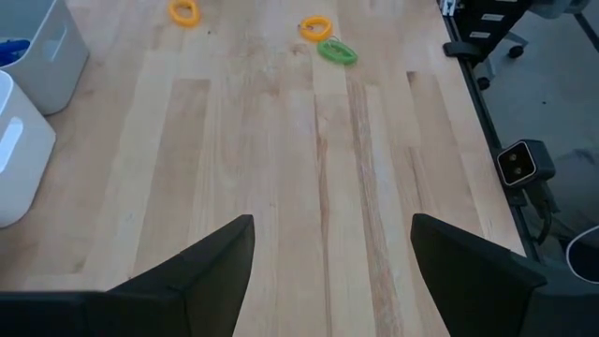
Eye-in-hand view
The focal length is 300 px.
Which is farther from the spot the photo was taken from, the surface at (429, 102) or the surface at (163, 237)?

the surface at (429, 102)

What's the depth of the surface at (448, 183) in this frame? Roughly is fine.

37 centimetres

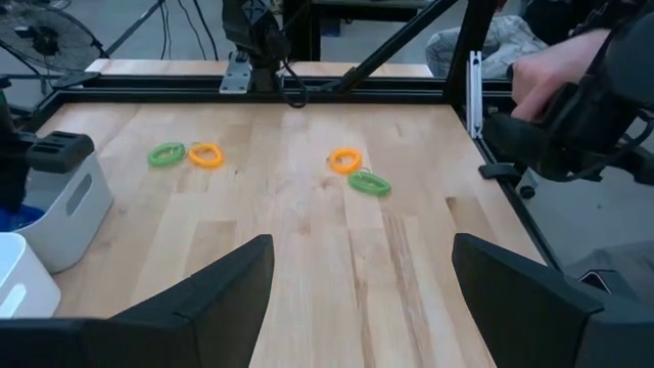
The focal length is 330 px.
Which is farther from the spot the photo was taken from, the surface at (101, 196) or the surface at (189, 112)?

the surface at (189, 112)

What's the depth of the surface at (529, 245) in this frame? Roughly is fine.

40 centimetres

